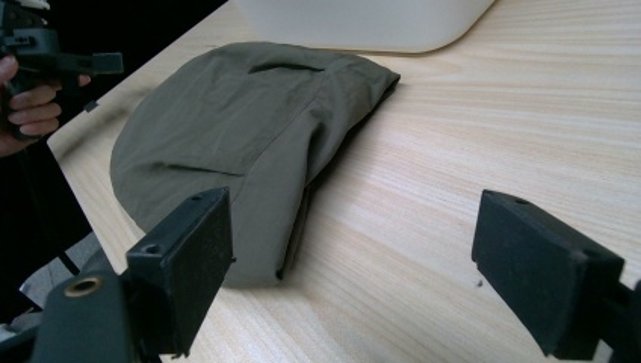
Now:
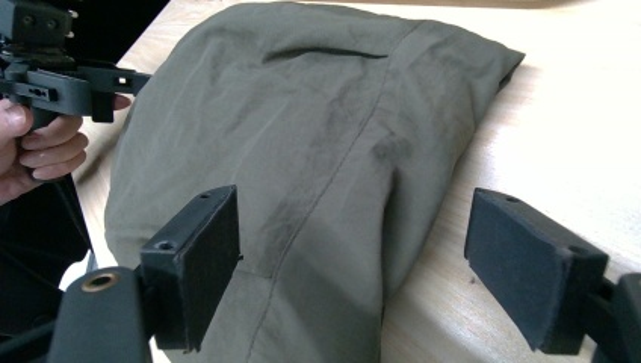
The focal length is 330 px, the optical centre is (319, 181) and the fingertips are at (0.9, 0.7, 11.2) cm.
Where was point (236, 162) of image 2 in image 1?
[225, 124]
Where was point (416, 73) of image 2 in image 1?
[338, 75]
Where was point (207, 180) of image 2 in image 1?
[202, 137]
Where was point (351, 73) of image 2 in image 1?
[303, 78]
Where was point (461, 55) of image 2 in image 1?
[365, 71]
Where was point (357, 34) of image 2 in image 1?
[309, 57]
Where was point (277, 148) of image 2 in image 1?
[253, 115]
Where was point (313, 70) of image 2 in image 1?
[281, 76]
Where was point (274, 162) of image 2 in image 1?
[251, 121]
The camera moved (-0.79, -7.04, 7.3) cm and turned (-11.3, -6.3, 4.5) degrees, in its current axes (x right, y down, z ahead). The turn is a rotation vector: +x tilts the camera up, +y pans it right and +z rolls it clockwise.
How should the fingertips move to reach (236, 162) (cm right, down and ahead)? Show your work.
Match in image 1: (225, 124)
Lens distortion: small
With the camera's turn undone = (225, 124) rotated by (11.3, 6.3, -4.5) degrees = (253, 63)
Shift in y = 63 - 162 = -99 px
Pixels from centre = 63 - 181 = -118 px
Depth = (focal length * move down - pixels from centre * move ahead) / shift = (330 * (-7.04) - (-118) * 7.3) / (-99) = (-2323.2 - (-861.4)) / (-99) = -1461.8 / (-99) = 14.8 cm
Right of the camera = (x - centre x) * depth / focal length = (236 - 319) * 14.8 / 330 = -3.7 cm
Down from the camera = (y - centre y) * depth / focal length = (162 - 181) * 14.8 / 330 = -0.9 cm
From the fingertips = (right, down, depth) - fingertips = (-3.7, -0.9, 14.8) - (0.9, 0.7, 11.2) = (-4.6, -1.6, 3.6) cm
Would the fingertips close on that exact spot? no
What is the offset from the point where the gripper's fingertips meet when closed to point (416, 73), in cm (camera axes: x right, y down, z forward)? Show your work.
Match in image 1: (338, 75)
Lens distortion: small
With the camera's turn undone = (338, 75) rotated by (11.3, 6.3, -4.5) degrees = (366, -7)
Shift in y = -7 - 73 = -80 px
Pixels from centre = -7 - 181 = -188 px
Depth = (focal length * move down - pixels from centre * move ahead) / shift = (330 * (-7.04) - (-188) * 7.3) / (-80) = (-2323.2 - (-1372.4)) / (-80) = -950.8 / (-80) = 11.9 cm
Right of the camera = (x - centre x) * depth / focal length = (416 - 319) * 11.9 / 330 = 3.5 cm
Down from the camera = (y - centre y) * depth / focal length = (73 - 181) * 11.9 / 330 = -3.9 cm
From the fingertips = (right, down, depth) - fingertips = (3.5, -3.9, 11.9) - (0.9, 0.7, 11.2) = (2.6, -4.6, 0.7) cm
Would the fingertips close on that exact spot? no
